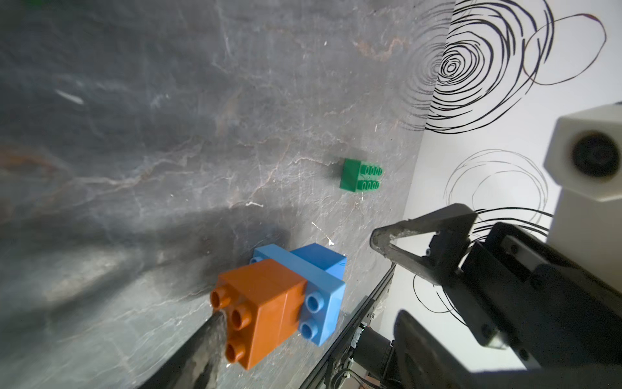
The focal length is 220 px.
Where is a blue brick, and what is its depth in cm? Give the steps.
Pixel: (314, 253)
Opposite edges: (303, 247), (344, 269)
Size in the image = sqrt((344 - 303)^2 + (269 - 247)^2) = 47 px
Actual size ≈ 3.6 cm
Distance = focal length * actual size / size in the image = 220 * 3.6 / 47 = 16.9 cm
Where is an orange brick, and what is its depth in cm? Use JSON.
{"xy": [258, 292], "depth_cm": 10.3}
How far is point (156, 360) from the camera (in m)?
0.113
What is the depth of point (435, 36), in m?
0.423
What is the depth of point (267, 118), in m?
0.135
